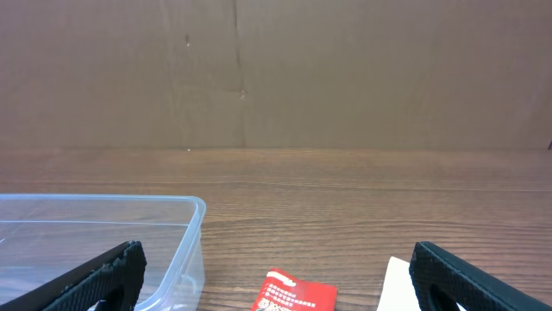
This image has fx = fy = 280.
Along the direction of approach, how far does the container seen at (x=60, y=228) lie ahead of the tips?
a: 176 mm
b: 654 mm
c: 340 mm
a
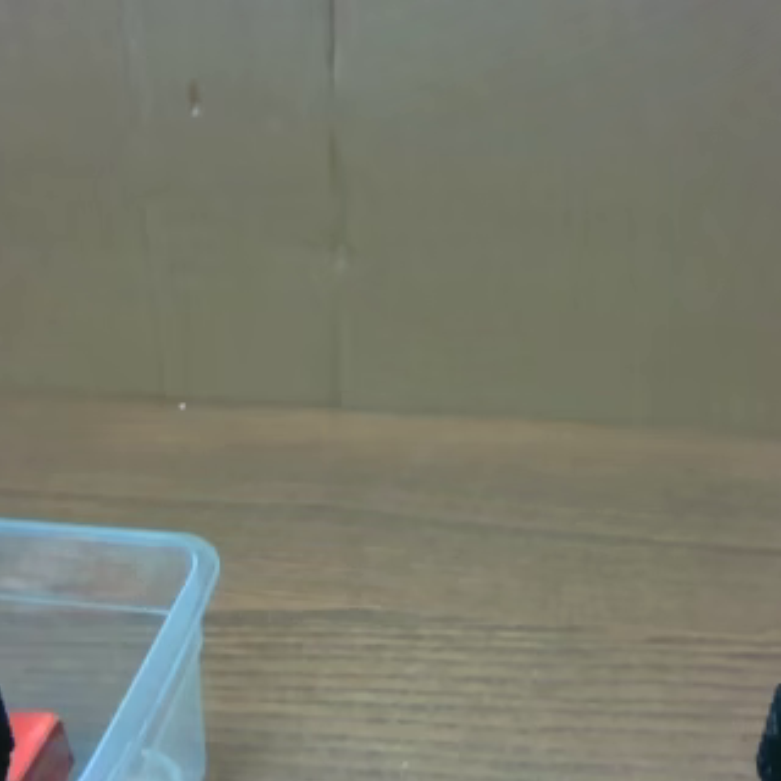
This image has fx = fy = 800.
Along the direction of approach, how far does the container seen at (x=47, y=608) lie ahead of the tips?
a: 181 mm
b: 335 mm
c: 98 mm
a
